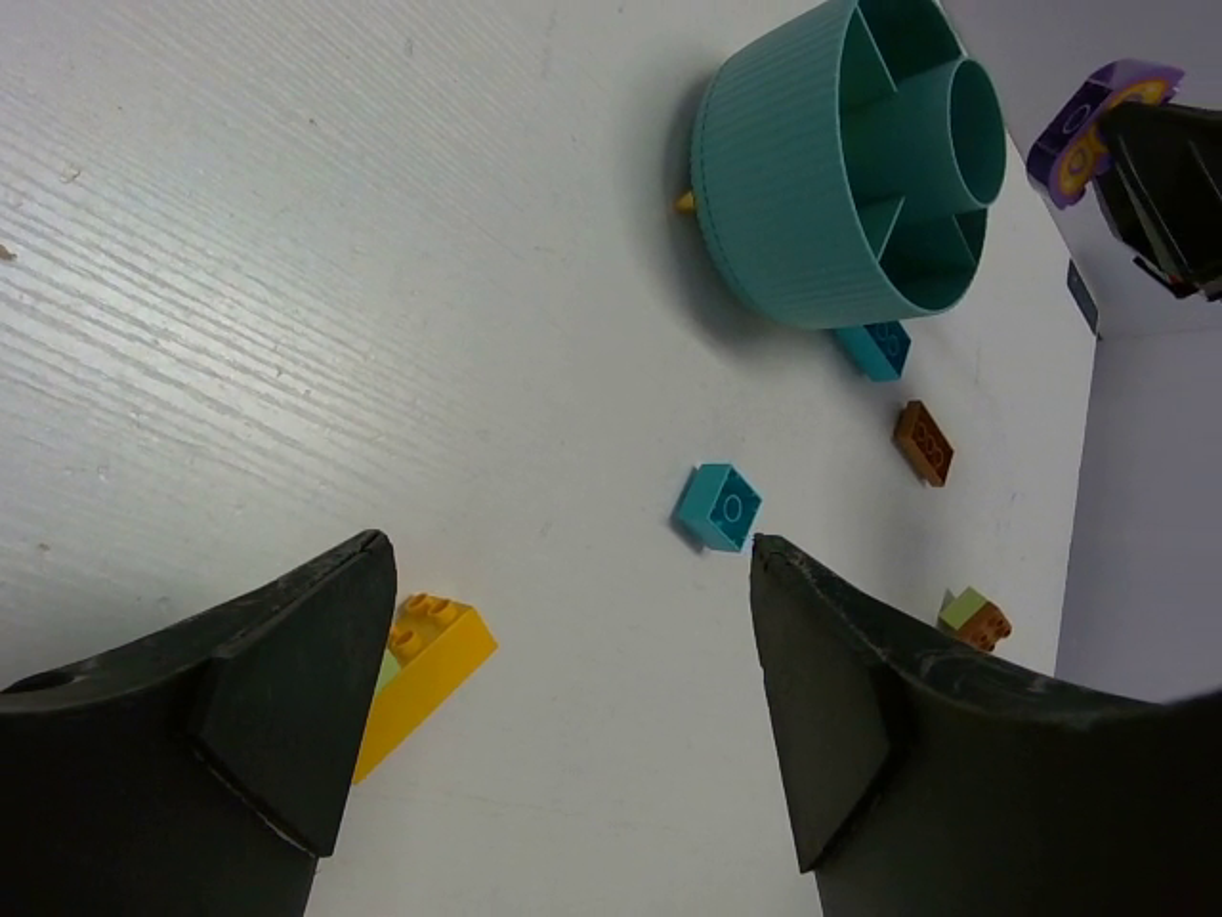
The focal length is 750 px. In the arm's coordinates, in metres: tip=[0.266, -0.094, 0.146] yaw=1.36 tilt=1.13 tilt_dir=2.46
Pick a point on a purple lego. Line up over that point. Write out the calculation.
Purple lego: pixel (1066, 157)
Spot straight below the gripper: (298, 531)
Gap right in the image ≈ 0.279 m
Gap up in the image ≈ 0.166 m
Image right, in the arm's axes = (cos(yaw), sin(yaw)) = (cos(1.36), sin(1.36)) = (0.209, 0.978)
Image up, in the arm's axes = (-sin(yaw), cos(yaw)) = (-0.978, 0.209)
Move = gap right * image right + gap up * image up = 0.279 * (0.209, 0.978) + 0.166 * (-0.978, 0.209) = (-0.104, 0.308) m
Target = tip + move = (0.266, -0.094) + (-0.104, 0.308) = (0.162, 0.214) m
Distance to move = sqrt((-0.104)^2 + 0.308^2) = 0.325 m
Lined up before the move (within 0.02 m)? 0.325 >= 0.02, so no
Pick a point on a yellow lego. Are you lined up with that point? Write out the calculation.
Yellow lego: pixel (440, 640)
Spot straight below the gripper: (298, 531)
Gap right in the image ≈ 0.036 m
Gap up in the image ≈ -0.036 m
Image right, in the arm's axes = (cos(yaw), sin(yaw)) = (cos(1.36), sin(1.36)) = (0.209, 0.978)
Image up, in the arm's axes = (-sin(yaw), cos(yaw)) = (-0.978, 0.209)
Move = gap right * image right + gap up * image up = 0.036 * (0.209, 0.978) + (-0.036) * (-0.978, 0.209) = (0.043, 0.028) m
Target = tip + move = (0.266, -0.094) + (0.043, 0.028) = (0.309, -0.066) m
Distance to move = sqrt(0.043^2 + 0.028^2) = 0.051 m
Lined up (within 0.02 m)? 0.051 >= 0.02, so no
